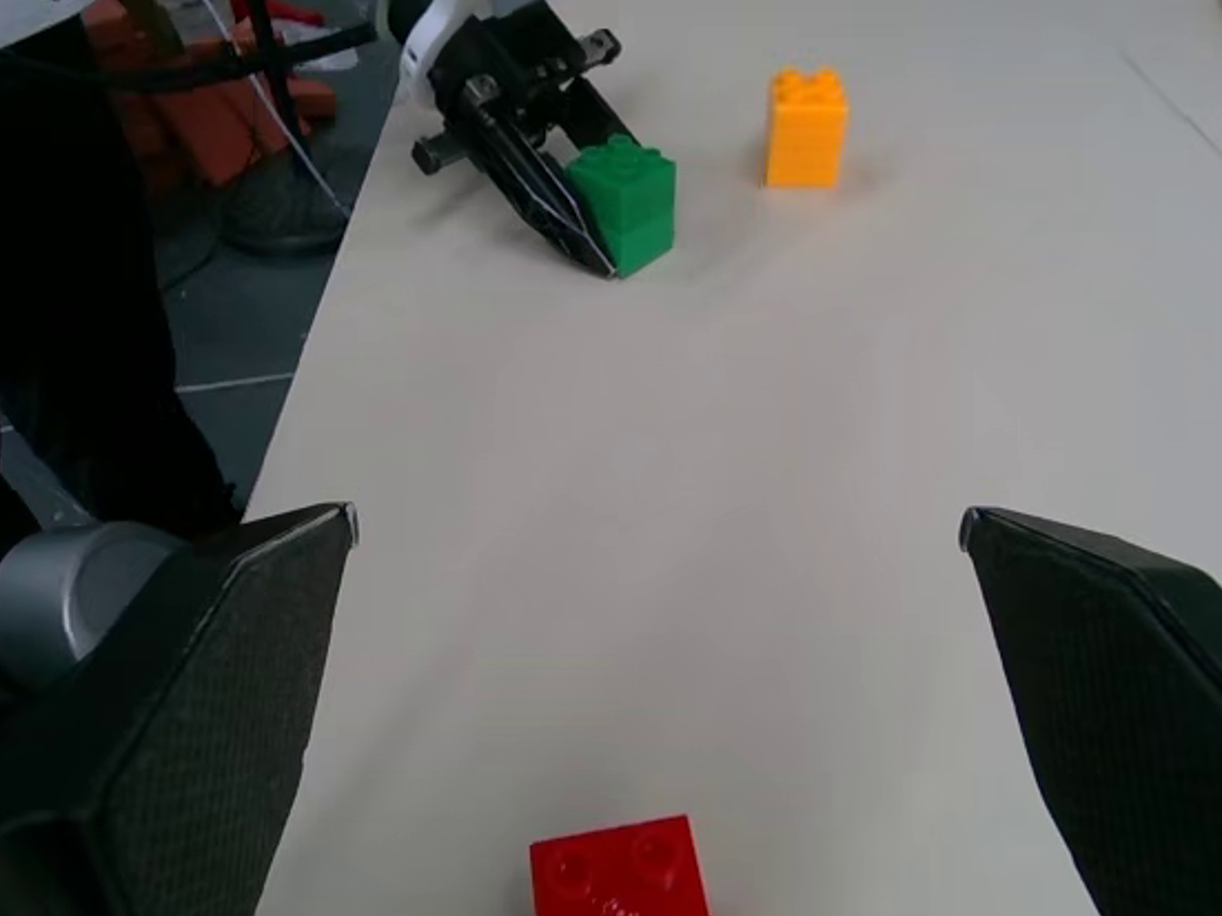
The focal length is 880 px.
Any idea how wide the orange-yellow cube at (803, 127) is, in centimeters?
3.2 centimeters.
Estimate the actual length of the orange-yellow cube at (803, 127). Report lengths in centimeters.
4.6 centimeters.
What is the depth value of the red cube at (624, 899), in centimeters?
15.1 centimeters.
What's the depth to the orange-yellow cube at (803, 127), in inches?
14.1 inches.
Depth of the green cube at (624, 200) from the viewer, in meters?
0.319 meters.
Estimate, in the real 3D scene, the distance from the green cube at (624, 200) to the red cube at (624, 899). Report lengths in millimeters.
239 millimeters.
